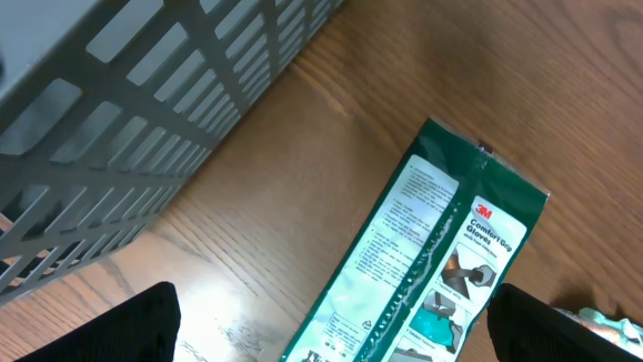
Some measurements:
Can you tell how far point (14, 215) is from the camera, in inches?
5.2
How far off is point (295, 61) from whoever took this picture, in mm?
344
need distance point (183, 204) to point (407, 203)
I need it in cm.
20.3
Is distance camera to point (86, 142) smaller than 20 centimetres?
yes
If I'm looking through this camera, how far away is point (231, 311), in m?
0.325
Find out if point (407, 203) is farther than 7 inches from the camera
yes
